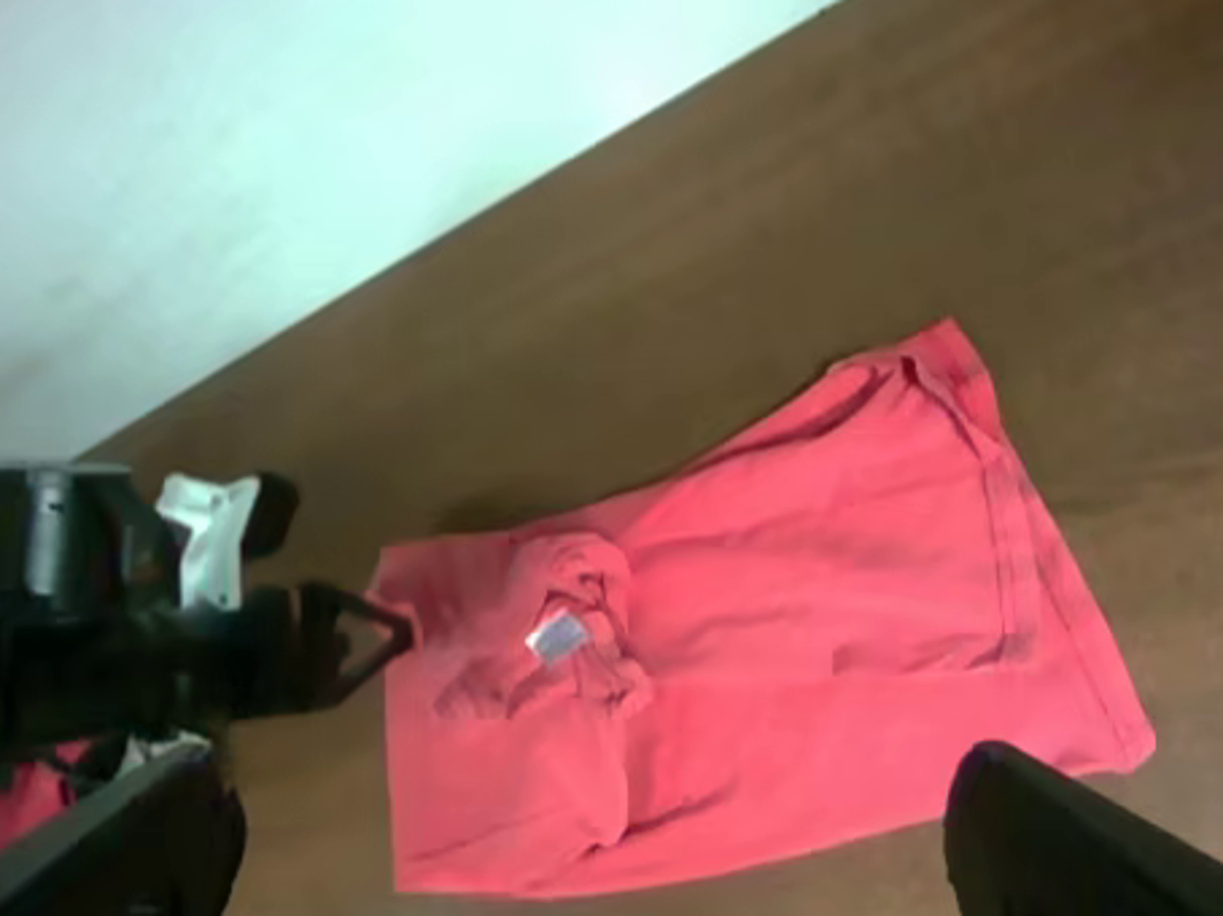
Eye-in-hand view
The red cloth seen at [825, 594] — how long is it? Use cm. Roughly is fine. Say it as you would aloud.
forty-six centimetres
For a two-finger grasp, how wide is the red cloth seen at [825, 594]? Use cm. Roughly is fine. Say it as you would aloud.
twenty-four centimetres
